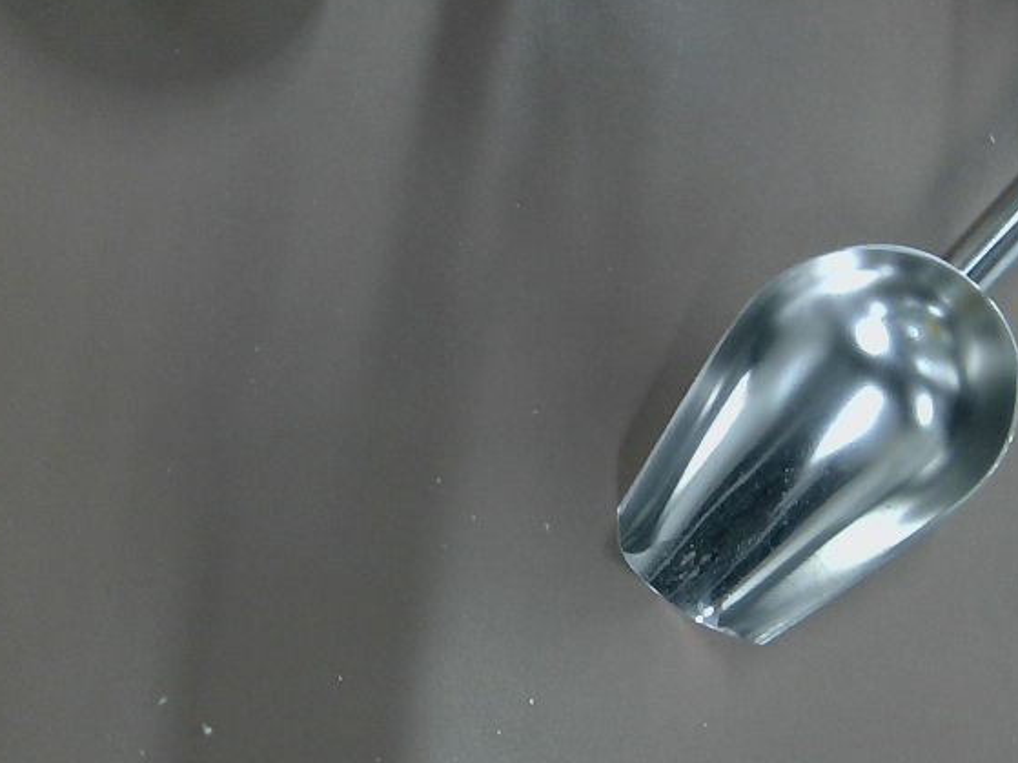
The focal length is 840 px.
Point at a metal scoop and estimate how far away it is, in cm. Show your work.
Location: (853, 403)
Edges: (823, 256), (988, 476)
Apparent size = sqrt((988 - 823)^2 + (476 - 256)^2) = 275 px
Physical size: about 9.0 cm
Depth = focal length * physical size / apparent size = 840 * 9.0 / 275 = 27.5 cm
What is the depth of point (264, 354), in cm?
31.0
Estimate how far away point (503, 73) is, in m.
0.32
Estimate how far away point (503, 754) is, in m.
0.31
